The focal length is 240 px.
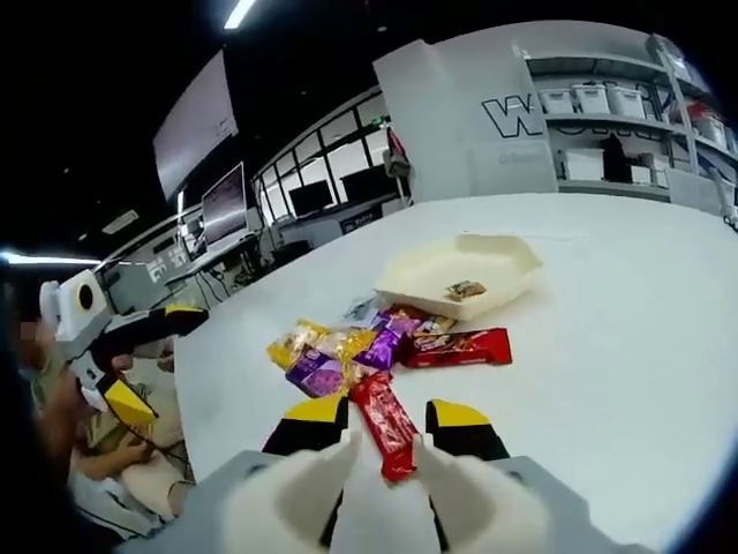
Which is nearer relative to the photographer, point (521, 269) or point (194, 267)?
point (521, 269)

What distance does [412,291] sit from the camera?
31.3 centimetres

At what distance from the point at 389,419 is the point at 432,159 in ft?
8.97

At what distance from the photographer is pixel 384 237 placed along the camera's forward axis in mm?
666

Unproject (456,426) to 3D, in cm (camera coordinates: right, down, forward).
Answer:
(2.9, 5.5, 8.4)

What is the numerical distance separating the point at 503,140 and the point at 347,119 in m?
2.61

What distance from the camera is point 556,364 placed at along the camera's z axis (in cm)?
14.8

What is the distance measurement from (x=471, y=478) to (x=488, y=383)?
0.395 feet

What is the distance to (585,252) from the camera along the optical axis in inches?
11.08

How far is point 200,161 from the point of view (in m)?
0.54

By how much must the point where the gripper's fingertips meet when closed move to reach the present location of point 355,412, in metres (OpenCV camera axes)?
(-0.033, 0.038, 0.041)

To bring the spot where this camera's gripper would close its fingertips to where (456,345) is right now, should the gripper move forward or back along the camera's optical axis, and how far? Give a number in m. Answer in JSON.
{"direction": "forward", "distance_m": 0.059}

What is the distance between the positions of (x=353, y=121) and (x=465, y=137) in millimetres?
2116

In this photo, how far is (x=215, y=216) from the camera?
2.394 ft

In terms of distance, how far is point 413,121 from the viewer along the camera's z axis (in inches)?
87.99

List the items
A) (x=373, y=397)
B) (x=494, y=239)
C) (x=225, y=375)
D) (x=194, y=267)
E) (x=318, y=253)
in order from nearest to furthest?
(x=373, y=397)
(x=225, y=375)
(x=494, y=239)
(x=194, y=267)
(x=318, y=253)

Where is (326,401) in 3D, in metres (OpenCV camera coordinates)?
(-0.025, 0.049, 0.097)

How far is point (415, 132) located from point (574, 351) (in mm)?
2799

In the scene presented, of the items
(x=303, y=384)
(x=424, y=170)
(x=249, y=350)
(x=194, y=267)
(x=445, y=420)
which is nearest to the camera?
(x=445, y=420)

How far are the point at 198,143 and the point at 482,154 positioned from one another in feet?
4.01

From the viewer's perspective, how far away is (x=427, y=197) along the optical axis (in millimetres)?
2601

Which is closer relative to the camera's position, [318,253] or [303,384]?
[303,384]

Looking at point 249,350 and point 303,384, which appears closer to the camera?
point 303,384

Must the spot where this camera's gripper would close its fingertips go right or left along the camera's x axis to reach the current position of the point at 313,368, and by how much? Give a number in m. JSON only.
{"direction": "left", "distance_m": 0.074}

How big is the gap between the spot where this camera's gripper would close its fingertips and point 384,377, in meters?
0.05

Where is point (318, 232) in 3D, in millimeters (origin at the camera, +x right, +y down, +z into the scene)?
(-668, -588, 2401)

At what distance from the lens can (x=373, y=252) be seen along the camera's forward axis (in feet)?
1.82
